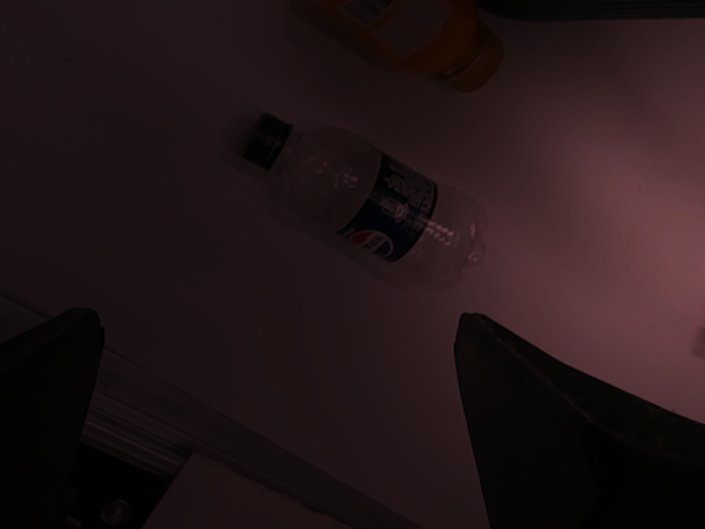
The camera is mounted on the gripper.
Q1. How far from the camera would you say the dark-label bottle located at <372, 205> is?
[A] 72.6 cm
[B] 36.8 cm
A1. [B]

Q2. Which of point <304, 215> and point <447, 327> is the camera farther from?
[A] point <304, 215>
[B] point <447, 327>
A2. [B]

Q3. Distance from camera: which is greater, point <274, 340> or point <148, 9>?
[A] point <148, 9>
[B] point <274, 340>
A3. [B]

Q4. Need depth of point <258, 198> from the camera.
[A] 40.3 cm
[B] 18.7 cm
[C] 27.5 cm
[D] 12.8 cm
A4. [A]

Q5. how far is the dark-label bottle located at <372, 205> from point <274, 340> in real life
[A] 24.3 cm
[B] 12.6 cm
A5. [B]

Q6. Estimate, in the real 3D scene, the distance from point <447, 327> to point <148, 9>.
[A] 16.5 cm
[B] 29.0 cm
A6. [B]

